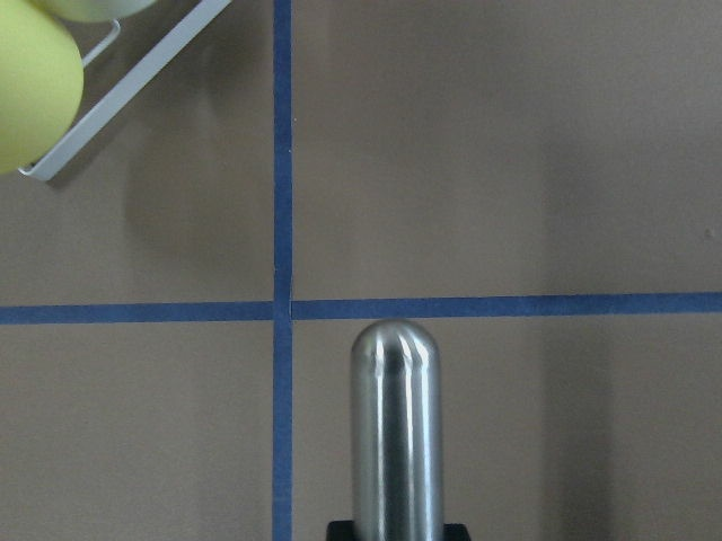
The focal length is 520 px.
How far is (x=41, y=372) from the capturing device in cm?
28.3

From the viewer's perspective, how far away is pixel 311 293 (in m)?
0.27

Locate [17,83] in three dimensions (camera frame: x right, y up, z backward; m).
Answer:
(-0.122, 0.068, -0.186)

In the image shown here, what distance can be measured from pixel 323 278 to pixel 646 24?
205 millimetres

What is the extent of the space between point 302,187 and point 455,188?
0.08 m

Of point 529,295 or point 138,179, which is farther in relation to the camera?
point 138,179

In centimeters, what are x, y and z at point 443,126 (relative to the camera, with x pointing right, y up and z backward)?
(4.2, 7.5, -26.7)

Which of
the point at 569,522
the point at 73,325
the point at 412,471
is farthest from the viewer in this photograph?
the point at 73,325

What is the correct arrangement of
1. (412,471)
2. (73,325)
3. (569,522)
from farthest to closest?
(73,325) → (569,522) → (412,471)

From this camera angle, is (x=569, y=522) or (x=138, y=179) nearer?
(x=569, y=522)

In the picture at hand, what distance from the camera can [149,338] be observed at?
0.28 m

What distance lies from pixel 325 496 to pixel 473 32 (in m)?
0.25

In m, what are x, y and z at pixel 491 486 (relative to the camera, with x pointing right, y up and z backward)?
(0.062, -0.101, -0.249)

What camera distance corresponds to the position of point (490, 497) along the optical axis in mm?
249

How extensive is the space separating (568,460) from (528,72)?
19.0 cm

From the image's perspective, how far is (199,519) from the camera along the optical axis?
0.27m

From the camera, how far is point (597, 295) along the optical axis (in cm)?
25.1

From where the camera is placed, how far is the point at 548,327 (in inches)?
9.93

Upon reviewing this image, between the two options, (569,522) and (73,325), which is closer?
(569,522)

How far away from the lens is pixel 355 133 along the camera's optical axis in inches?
10.73

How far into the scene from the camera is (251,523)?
261mm

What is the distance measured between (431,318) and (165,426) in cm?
14.8
